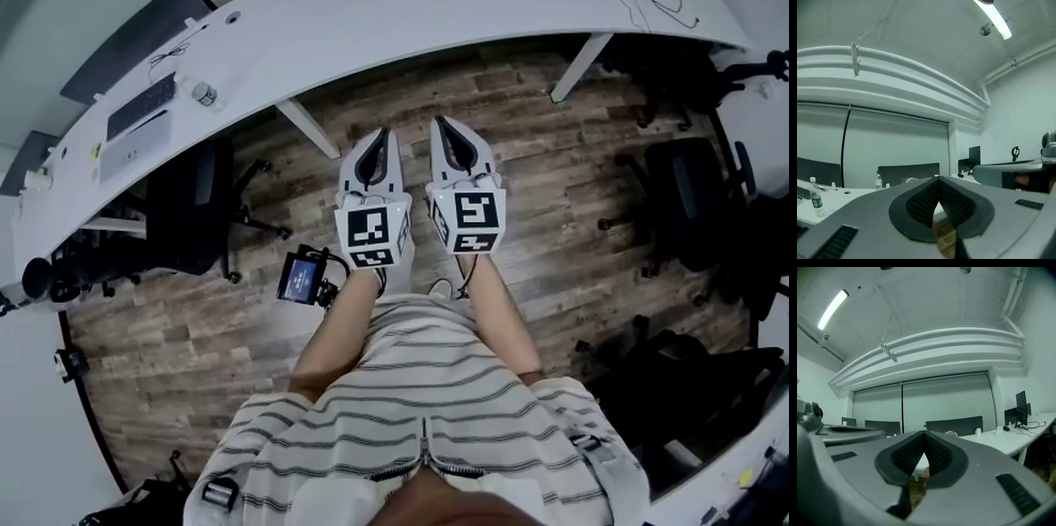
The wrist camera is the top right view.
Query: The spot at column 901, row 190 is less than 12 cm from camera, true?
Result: Yes
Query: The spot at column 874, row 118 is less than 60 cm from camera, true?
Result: No
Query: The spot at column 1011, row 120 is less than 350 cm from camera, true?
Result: Yes
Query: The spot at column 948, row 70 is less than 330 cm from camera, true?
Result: Yes
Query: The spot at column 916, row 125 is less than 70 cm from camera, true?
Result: No
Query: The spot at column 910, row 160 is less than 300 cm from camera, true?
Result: Yes
